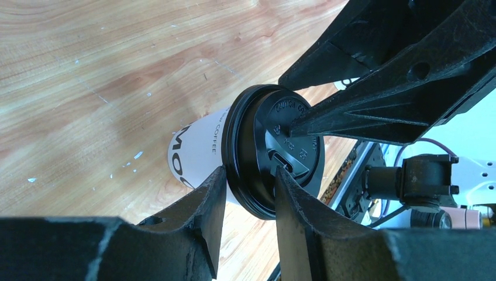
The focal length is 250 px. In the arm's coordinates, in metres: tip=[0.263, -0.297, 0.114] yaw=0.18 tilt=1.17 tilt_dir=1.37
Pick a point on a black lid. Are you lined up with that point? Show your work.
Black lid: pixel (259, 147)
Spot straight below the gripper: (250, 172)
Gap right in the image: about -0.001 m
Gap up in the image: about 0.013 m
Image right, in the arm's axes = (cos(yaw), sin(yaw)) = (cos(0.18), sin(0.18)) = (0.984, 0.179)
Image up, in the arm's axes = (-sin(yaw), cos(yaw)) = (-0.179, 0.984)
Move = gap right * image right + gap up * image up = -0.001 * (0.984, 0.179) + 0.013 * (-0.179, 0.984) = (-0.003, 0.013) m
New position = tip + move = (0.263, -0.297) + (-0.003, 0.013) = (0.260, -0.284) m
Distance to move = sqrt((-0.003)^2 + 0.013^2) = 0.013 m
Lined up (within 0.02 m)? 0.013 < 0.02, so yes
